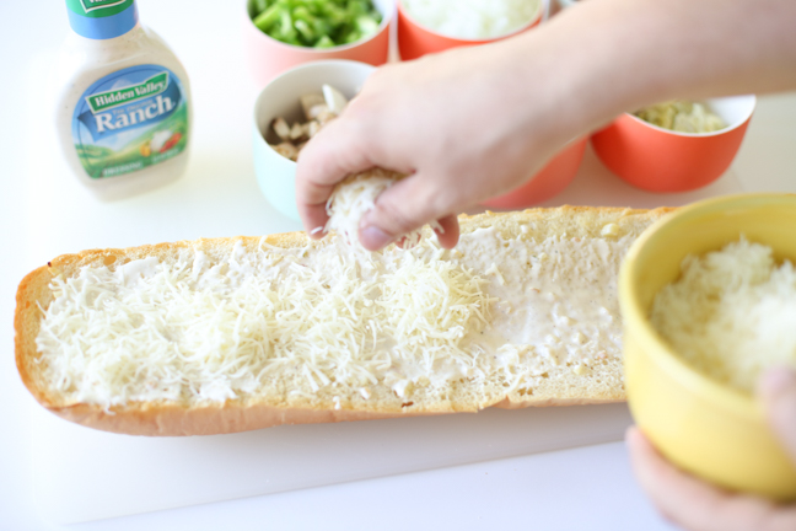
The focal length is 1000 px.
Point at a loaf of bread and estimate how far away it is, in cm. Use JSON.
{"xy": [329, 325], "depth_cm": 54.9}
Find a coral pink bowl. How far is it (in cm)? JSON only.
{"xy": [673, 149], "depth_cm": 63.7}
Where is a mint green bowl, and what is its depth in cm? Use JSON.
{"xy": [290, 110], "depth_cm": 68.4}
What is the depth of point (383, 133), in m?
0.455
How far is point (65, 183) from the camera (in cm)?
67.0
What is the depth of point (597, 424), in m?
0.577
